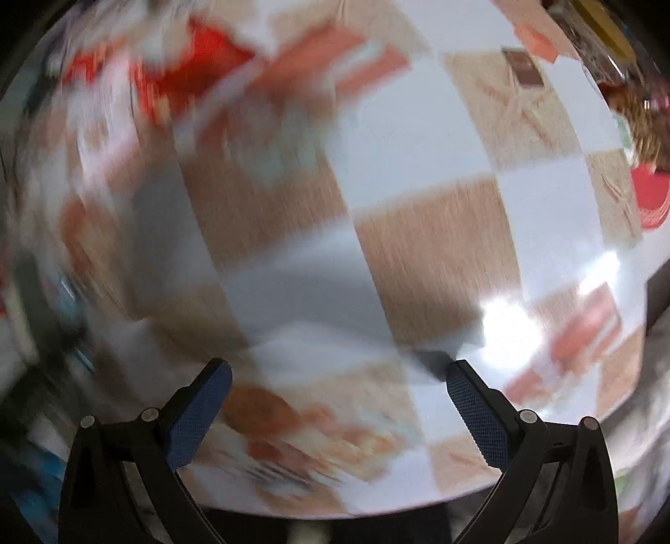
Please report the distance between the lens and the point at (436, 139). I need it in m.
Answer:
0.105 meters
What is the distance between the camera and the point at (197, 224)? I need it in m.
Answer:
0.128 meters
For the log: distance between the point at (197, 224) and the point at (172, 168)? I need it in m.
Answer:
0.042 meters
Estimate depth: the point at (246, 253). I need it in m.
Answer:
0.128 meters
How far away from the viewer does the point at (172, 168) sit? I need it in m.
Answer:
0.121 meters
